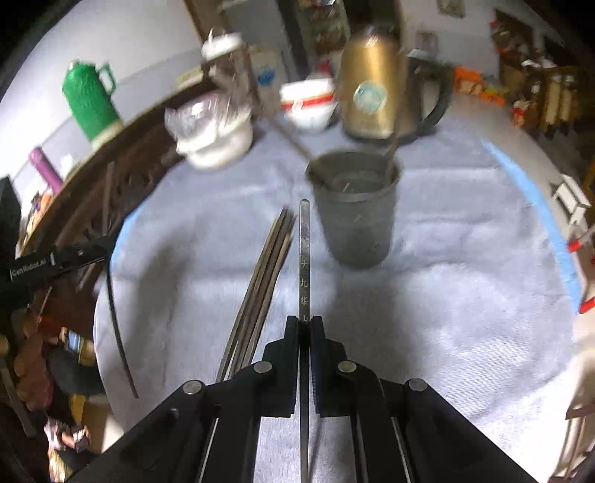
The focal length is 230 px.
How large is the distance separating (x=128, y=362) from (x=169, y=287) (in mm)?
128

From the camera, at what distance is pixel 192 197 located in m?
0.40

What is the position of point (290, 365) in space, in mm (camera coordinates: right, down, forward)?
(-4, 40, 83)

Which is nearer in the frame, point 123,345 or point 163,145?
point 123,345

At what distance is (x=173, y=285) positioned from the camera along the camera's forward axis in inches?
10.88

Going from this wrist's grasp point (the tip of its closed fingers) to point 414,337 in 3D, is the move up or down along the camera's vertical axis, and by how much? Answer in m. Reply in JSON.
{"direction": "down", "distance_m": 0.030}

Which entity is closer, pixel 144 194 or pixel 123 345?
pixel 123 345

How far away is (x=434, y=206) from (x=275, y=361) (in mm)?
270

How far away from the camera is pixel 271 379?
74mm

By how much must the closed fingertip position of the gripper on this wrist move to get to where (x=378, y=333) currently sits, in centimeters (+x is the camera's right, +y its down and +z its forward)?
(6.7, 2.7, 5.9)

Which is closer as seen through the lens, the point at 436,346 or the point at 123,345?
the point at 436,346

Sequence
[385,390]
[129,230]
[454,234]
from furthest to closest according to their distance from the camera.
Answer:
[129,230], [454,234], [385,390]

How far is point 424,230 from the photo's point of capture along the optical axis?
9.17 inches

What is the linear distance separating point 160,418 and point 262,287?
0.647ft

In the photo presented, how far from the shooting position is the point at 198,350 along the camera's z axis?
0.711 feet

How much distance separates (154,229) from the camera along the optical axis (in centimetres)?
37.1

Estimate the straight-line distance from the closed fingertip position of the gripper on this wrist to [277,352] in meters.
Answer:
0.04

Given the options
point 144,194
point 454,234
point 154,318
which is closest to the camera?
point 454,234

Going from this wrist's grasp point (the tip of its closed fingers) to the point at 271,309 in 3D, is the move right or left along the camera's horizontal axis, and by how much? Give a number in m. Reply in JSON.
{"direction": "left", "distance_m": 0.031}

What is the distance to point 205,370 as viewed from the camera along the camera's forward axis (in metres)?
0.20

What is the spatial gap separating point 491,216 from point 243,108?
0.53 meters

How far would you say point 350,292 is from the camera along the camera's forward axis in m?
0.22

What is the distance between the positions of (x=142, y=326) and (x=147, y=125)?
0.57 m

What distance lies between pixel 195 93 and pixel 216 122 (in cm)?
41.6

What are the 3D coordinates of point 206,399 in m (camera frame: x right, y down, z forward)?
(-0.032, 0.047, 0.063)

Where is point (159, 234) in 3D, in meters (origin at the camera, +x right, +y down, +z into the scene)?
(-0.256, -0.050, 0.355)

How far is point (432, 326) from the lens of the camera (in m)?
0.18
